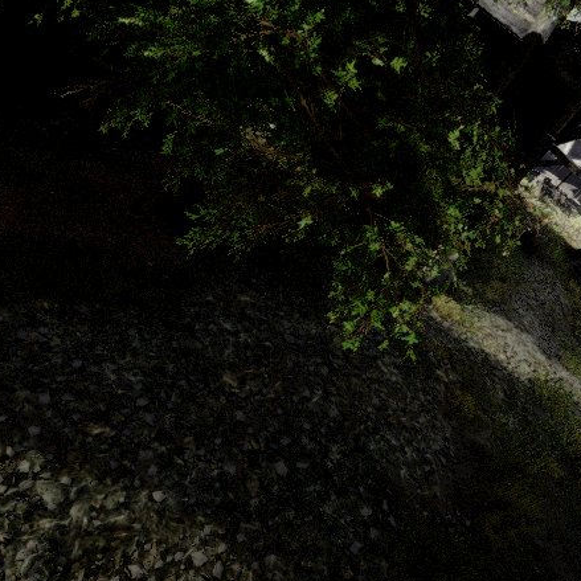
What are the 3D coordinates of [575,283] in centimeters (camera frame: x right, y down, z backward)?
(1402, -31, -1922)

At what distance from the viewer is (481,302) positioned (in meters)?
14.1

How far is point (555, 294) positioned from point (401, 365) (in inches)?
489

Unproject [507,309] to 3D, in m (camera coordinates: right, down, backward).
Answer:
(8.03, 0.70, -14.68)

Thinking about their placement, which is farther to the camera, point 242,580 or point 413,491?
point 413,491

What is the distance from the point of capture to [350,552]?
6006 mm

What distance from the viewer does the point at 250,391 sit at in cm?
742

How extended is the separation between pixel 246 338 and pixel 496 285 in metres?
11.5

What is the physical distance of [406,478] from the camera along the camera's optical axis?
741 cm

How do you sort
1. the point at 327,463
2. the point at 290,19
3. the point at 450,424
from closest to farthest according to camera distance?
the point at 290,19 → the point at 327,463 → the point at 450,424

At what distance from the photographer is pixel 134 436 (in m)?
6.10

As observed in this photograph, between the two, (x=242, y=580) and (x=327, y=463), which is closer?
(x=242, y=580)

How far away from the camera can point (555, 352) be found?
14363 mm

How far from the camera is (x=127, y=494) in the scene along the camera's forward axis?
18.1 ft

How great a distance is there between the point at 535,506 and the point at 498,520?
54.1 inches

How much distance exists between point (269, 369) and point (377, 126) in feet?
19.3

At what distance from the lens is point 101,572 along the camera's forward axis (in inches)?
190

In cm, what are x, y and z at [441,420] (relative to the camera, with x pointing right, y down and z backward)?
(339, 291, -895)

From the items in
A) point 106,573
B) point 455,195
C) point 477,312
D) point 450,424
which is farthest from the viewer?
point 477,312

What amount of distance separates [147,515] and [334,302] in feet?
20.5

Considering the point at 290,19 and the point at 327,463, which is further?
the point at 327,463

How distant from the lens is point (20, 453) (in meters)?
5.45

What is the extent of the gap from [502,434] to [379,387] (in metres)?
3.29
